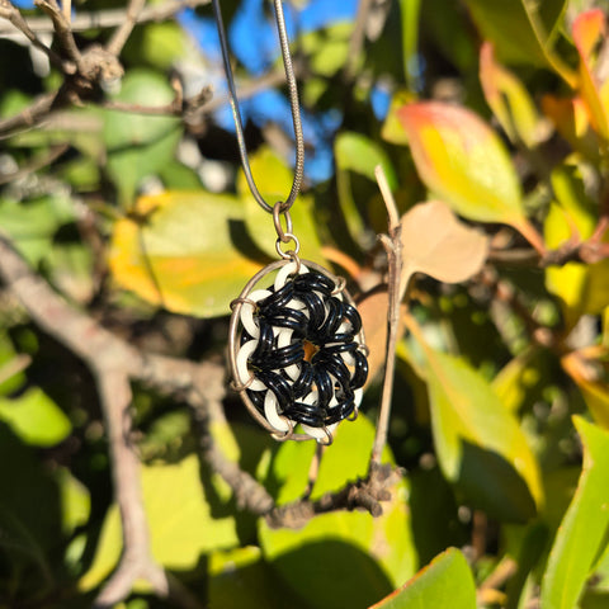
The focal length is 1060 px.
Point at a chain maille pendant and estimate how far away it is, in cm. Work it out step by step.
Pixel: (297, 348)
Edge pixels: (277, 208), (310, 437)
Apparent size = √((310 − 277)² + (437 − 208)²) = 231 px
Physical size ≈ 4.7 cm
Depth = focal length × physical size / apparent size = 1060 × 4.7 / 231 = 21.6 cm
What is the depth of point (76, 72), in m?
0.218
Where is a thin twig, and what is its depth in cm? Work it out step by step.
Pixel: (393, 310)
Edge pixels: (376, 464), (381, 168)
Apparent size = √((381 − 376)² + (464 − 168)²) = 296 px
Physical size ≈ 5.7 cm
Depth = focal length × physical size / apparent size = 1060 × 5.7 / 296 = 20.4 cm
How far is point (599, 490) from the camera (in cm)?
21.3
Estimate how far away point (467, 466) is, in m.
0.240
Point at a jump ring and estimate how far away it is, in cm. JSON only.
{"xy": [278, 222], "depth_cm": 22.3}
